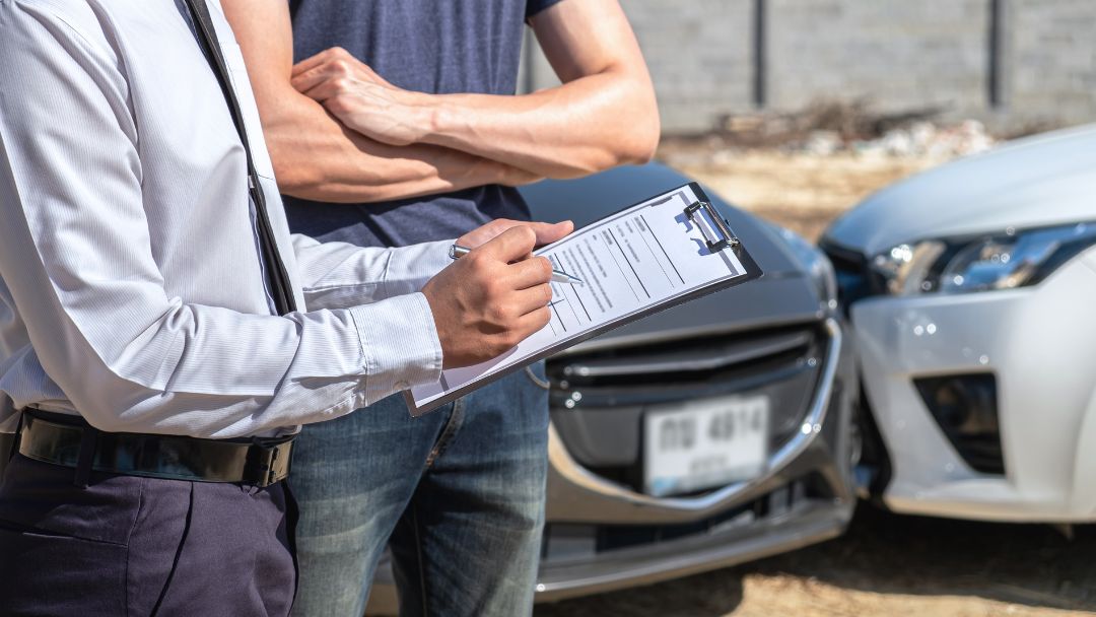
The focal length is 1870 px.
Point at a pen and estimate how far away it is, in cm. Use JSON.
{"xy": [555, 273], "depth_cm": 178.6}
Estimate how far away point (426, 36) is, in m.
2.060
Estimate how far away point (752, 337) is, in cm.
312.9
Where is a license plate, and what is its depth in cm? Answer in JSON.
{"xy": [704, 443], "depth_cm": 300.3}
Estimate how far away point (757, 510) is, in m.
3.147
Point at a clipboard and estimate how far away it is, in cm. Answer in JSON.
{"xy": [706, 245], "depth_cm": 177.3}
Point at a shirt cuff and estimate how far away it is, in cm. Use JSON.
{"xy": [398, 344], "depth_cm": 165.9}
